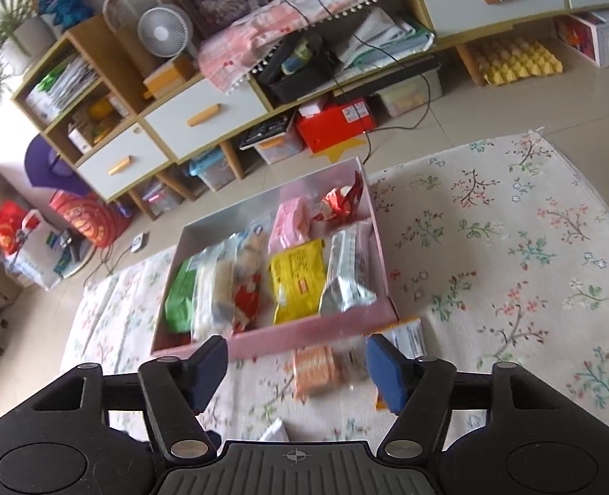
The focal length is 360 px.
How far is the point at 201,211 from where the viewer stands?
48.99 inches

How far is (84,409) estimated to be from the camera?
0.061 meters

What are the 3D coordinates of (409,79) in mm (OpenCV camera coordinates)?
(299, -479, 932)

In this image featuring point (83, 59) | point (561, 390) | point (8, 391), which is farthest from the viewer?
point (8, 391)

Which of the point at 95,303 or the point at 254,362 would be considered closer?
the point at 254,362

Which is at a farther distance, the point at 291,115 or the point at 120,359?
the point at 291,115

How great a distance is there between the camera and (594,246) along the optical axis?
23.6cm

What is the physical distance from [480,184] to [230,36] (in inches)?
34.43

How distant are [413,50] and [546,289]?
0.811 m

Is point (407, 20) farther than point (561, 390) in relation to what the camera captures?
Yes

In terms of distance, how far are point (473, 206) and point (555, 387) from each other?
19.1 centimetres

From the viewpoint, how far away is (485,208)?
31.9 cm

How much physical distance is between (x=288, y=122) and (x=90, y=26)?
73.3 centimetres

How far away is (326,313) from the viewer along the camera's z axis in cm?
27.0

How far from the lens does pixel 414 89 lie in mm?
969

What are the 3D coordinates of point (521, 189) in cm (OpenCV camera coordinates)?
(21.3, -5.8, 31.1)

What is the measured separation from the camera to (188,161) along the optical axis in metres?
1.248

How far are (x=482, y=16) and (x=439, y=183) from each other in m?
0.768

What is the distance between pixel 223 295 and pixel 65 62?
3.480 ft

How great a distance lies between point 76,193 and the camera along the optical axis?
4.118 feet

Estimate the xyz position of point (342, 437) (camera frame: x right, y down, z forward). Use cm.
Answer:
(2.9, 14.3, 24.7)

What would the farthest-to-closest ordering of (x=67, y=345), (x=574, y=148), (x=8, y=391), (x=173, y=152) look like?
1. (x=8, y=391)
2. (x=173, y=152)
3. (x=574, y=148)
4. (x=67, y=345)

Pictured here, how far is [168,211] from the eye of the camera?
135.6cm
